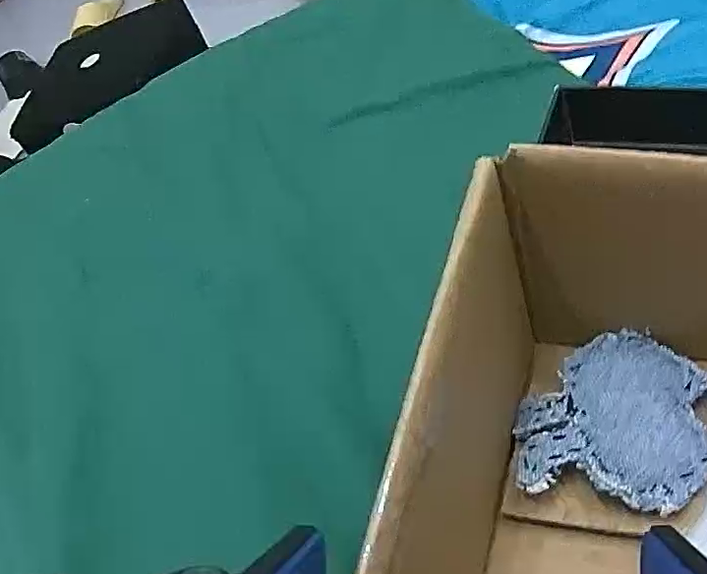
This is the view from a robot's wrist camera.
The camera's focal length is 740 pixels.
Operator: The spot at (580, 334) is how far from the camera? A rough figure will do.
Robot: The spot at (580, 334) appears at a camera distance of 24 centimeters.
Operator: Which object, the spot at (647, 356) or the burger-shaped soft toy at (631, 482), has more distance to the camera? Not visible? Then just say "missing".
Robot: missing
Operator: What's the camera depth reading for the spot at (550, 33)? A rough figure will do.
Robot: The distance between the lens and the spot at (550, 33) is 39 centimeters.
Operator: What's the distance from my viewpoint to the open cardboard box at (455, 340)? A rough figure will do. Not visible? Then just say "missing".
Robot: As far as I can tell, the open cardboard box at (455, 340) is 17 centimeters from the camera.
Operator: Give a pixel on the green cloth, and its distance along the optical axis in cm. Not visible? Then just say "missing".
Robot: (101, 320), 38 centimeters
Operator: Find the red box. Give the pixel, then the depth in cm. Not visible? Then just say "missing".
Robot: missing
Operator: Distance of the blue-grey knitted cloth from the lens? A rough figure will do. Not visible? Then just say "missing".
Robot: The blue-grey knitted cloth lies at roughly 20 centimeters from the camera.
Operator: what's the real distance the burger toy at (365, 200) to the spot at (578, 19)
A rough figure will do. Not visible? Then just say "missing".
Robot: missing
